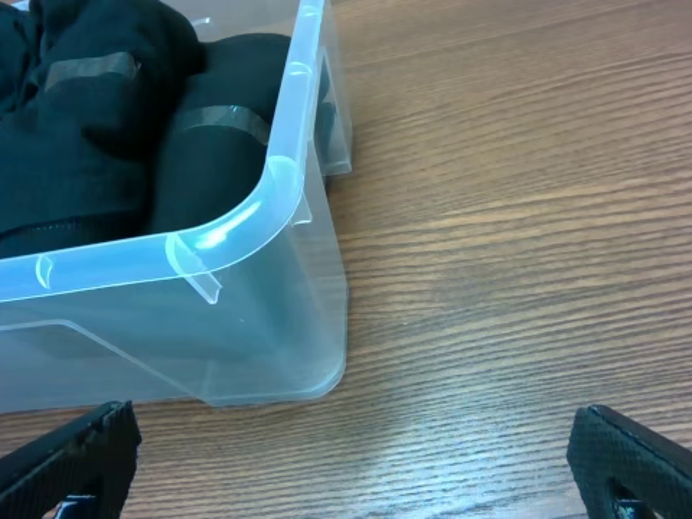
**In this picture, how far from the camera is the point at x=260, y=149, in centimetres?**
21.6 cm.

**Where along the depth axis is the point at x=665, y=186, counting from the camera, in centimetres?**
27.0 cm.

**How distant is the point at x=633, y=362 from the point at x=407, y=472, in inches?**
4.5 in.

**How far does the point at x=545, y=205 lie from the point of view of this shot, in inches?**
11.1 in.

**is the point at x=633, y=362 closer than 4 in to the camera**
No.

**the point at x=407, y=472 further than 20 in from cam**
No.

